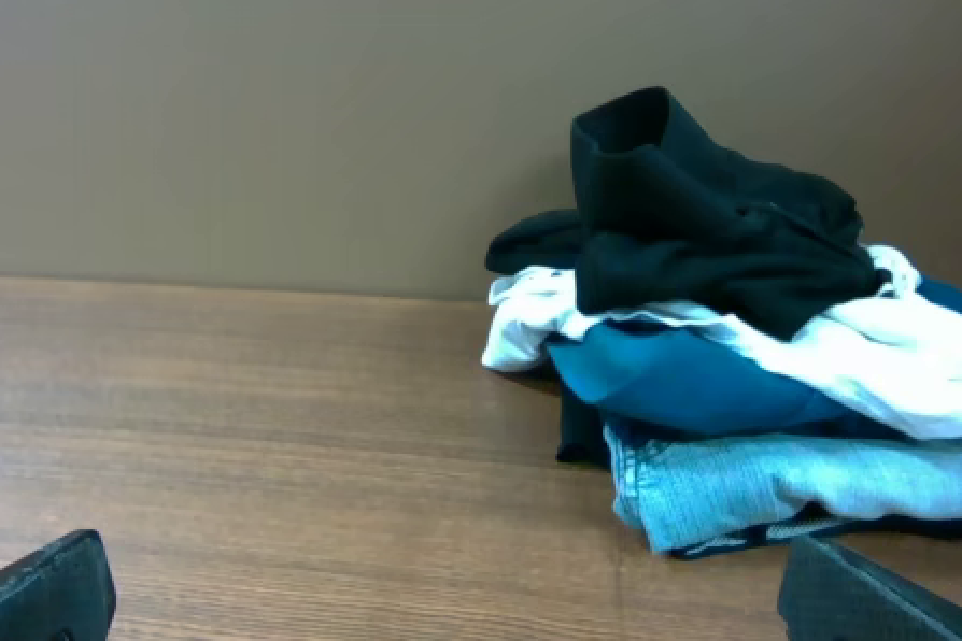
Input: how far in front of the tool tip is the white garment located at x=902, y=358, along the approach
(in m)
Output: 0.228
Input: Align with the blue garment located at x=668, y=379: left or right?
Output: right
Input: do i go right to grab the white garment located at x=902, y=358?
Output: Yes.
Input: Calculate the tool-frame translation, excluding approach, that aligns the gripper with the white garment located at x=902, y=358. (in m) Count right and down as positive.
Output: (0.213, 0.090)
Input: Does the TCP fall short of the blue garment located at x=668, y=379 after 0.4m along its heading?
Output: No.
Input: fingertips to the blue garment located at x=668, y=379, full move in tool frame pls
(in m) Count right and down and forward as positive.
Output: (0.100, 0.103, 0.230)
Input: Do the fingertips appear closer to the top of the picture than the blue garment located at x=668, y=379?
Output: No.
